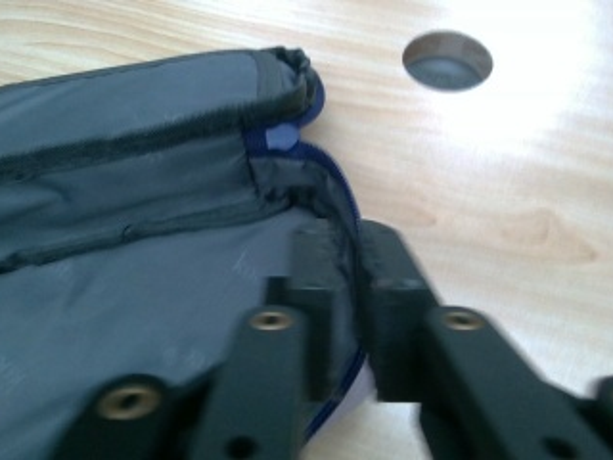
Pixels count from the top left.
- how far is it the pouch located at (94, 221) to the surface at (8, 269)
Measure in millimetres. Roughly is fine.
- The segment joining the pouch located at (94, 221) and the surface at (8, 269) has a length of 43 mm.
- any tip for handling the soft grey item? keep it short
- grip the edge gently, don't snag the zipper
- distance camera the pouch located at (94, 221)
Measure in millimetres. Roughly is fine.
- Seen from the camera, the pouch located at (94, 221) lies at a depth of 195 mm.
- How much distance lies between the surface at (138, 340) and the surface at (29, 184), point to point, in millimetres? Roughly is fine.
- The actual distance between the surface at (138, 340) and the surface at (29, 184) is close to 89 mm.
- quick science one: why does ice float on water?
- it's less dense than liquid water
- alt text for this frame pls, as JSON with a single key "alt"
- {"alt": "Black gripper jaws at the edge of an open dark grey fabric bag with blue zipper trim, on a light wood-grain table with a round hole"}
- Depth of the surface at (179, 112) from the viewer, in millimetres? Roughly is fine.
- Along the camera's viewing axis, the surface at (179, 112) is 187 mm out.
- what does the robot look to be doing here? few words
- gripping or reaching for a bag's zippered edge
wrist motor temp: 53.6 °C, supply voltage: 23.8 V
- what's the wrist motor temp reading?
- The wrist motor temperature is 53.6 °C.
